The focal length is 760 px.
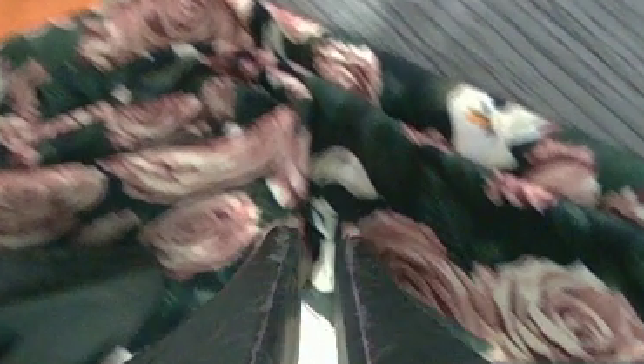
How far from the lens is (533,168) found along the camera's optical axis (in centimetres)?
11.2

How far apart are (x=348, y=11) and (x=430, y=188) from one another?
1.47 inches

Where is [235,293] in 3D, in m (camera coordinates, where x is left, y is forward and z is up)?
(0.012, 0.108, -0.016)

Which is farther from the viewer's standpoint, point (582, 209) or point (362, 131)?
point (362, 131)

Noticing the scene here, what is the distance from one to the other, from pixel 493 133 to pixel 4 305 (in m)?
0.07

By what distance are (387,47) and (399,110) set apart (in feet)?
0.04

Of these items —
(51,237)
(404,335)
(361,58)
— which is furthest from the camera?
(361,58)

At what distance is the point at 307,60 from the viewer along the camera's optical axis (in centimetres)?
14.1

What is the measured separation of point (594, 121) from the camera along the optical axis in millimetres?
109

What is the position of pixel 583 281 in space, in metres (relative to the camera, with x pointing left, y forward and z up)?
(-0.037, 0.107, -0.014)

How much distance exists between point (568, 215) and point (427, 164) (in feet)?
0.08

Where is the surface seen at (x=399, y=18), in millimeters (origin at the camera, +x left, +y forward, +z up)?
(-13, 129, 28)

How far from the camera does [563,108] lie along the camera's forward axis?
0.11m

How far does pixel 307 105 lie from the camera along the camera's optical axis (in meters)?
0.14

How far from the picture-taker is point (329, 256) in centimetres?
14.5

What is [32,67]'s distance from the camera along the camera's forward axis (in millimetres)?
131

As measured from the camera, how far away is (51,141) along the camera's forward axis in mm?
122

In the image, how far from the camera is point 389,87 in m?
0.13

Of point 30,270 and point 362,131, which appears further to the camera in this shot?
point 362,131

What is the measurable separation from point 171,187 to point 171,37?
0.04 m

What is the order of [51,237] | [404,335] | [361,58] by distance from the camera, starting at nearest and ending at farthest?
1. [404,335]
2. [51,237]
3. [361,58]
